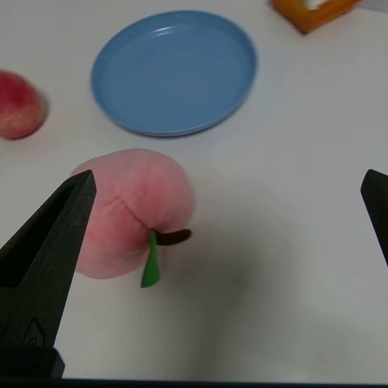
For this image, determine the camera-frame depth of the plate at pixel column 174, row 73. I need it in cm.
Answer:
43.1 cm
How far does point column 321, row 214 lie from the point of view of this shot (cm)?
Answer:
33.0 cm
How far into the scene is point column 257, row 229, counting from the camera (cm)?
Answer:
33.0 cm
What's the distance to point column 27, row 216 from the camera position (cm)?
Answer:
36.6 cm
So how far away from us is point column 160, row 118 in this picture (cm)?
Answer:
39.9 cm
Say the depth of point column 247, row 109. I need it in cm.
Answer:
39.6 cm
